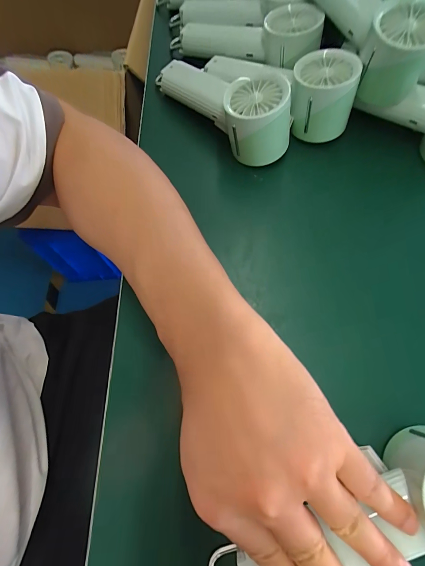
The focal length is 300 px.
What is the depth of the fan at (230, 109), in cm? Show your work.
Edges: (156, 86), (290, 86)
Physical size ≈ 14.7 cm
Apparent size = 290 - 156 = 134 px
Depth = focal length * physical size / apparent size = 300 * 14.7 / 134 = 32.9 cm
